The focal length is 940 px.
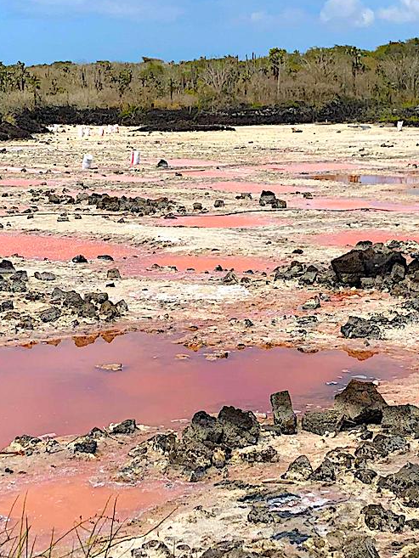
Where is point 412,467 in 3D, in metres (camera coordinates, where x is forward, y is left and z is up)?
(5.72, -1.23, -1.14)

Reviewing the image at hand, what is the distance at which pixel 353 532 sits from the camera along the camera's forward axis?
5.03m

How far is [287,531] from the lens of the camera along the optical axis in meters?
5.06

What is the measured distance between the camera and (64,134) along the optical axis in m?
43.2

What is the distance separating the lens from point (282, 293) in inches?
432

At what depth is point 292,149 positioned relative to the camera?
34.9 meters

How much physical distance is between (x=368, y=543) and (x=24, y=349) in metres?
4.93

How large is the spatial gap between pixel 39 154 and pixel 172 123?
665 inches

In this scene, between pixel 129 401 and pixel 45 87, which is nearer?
pixel 129 401

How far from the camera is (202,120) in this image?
5066 centimetres

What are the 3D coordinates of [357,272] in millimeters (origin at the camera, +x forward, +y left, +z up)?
(11358, -1778, 82)

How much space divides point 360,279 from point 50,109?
47.0 m

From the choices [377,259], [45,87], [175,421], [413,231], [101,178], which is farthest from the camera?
[45,87]

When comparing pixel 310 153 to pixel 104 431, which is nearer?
pixel 104 431

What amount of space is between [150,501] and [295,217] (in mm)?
11999

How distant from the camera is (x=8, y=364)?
849 cm

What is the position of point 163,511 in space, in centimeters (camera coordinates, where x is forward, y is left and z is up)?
(538, 26, -133)

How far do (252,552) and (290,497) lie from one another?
0.77m

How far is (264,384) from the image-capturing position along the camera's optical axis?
7.91m

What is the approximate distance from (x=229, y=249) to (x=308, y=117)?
39.2m

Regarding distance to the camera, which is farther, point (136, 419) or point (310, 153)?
point (310, 153)

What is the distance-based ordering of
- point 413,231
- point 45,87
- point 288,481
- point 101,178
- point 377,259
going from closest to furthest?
point 288,481
point 377,259
point 413,231
point 101,178
point 45,87

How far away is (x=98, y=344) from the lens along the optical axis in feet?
30.0
